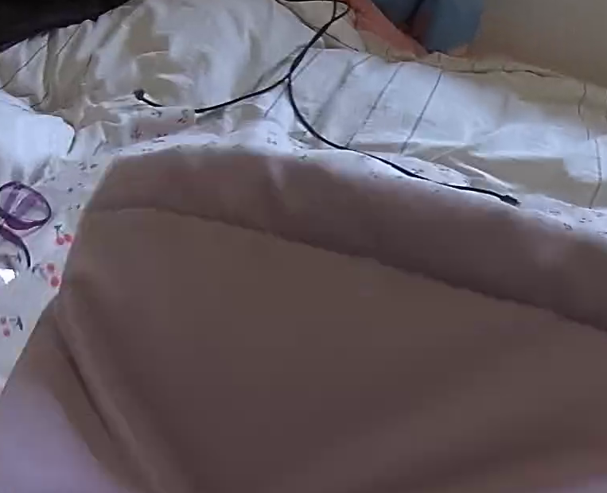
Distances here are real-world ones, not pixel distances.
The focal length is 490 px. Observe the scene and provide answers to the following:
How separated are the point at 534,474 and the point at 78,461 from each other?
125mm

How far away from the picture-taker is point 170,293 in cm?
14.2

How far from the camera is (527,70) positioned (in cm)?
71.9

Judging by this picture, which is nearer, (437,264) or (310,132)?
(437,264)

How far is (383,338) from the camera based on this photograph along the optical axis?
12.5 centimetres

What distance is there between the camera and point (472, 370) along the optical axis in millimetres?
117

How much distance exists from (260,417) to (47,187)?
11.47 inches

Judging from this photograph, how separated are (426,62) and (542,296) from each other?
645 mm

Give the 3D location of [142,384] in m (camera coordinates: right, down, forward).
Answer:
(-0.048, 0.037, 0.133)

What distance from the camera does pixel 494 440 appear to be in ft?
0.351

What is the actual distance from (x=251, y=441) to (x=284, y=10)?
0.573 m

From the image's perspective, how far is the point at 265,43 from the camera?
54.0 centimetres

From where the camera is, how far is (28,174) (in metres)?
0.323

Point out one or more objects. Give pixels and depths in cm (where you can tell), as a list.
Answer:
- lilac garment (424, 410): 11.4 cm
- black cable (291, 82)
- striped blanket (543, 133): 53.8 cm

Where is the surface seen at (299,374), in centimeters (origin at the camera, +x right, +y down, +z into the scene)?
(-0.1, 3.3, 12.4)

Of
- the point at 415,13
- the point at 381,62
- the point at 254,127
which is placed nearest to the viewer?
the point at 254,127

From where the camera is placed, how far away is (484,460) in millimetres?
105

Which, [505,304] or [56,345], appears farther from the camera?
[56,345]
